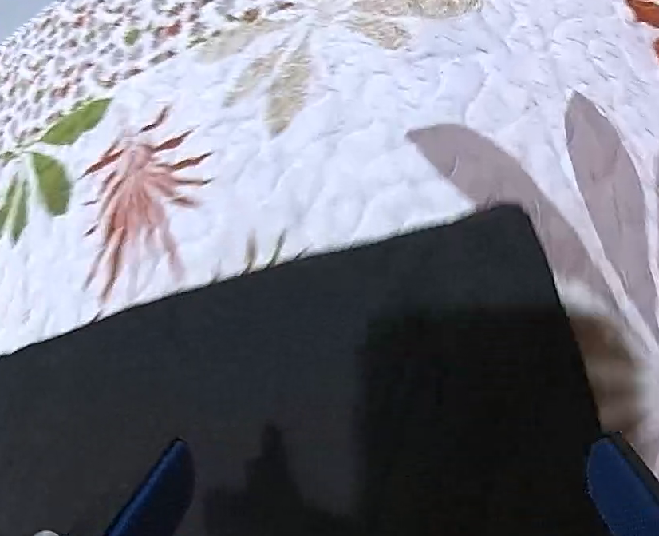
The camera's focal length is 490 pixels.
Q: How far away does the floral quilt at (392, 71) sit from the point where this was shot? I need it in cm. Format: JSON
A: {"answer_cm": 19.8}
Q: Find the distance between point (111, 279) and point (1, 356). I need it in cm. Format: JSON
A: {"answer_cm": 10.7}
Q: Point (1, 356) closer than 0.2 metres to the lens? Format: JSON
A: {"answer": false}
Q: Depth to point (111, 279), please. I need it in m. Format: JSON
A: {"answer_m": 0.224}
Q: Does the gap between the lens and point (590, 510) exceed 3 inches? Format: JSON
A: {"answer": true}
